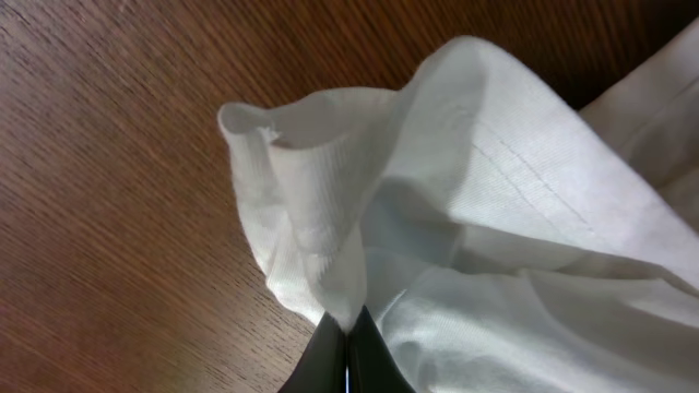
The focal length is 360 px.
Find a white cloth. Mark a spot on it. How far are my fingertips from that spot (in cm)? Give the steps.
Where the fingertips would meet: pixel (347, 323), depth ≈ 9.5 cm
White cloth: pixel (442, 205), depth ≈ 11.1 cm
Forward = object depth − fingertip depth = 11.1 − 9.5 = 1.6 cm
Right of the fingertips ≈ 3.0 cm
Down from the fingertips ≈ -3.1 cm
Distance = √(forward² + right² + down²) = √(1.6² + 3.0² + (-3.1)²) = 4.6 cm
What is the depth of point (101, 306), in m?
0.126
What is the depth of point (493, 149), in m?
0.103
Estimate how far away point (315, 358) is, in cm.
6.5
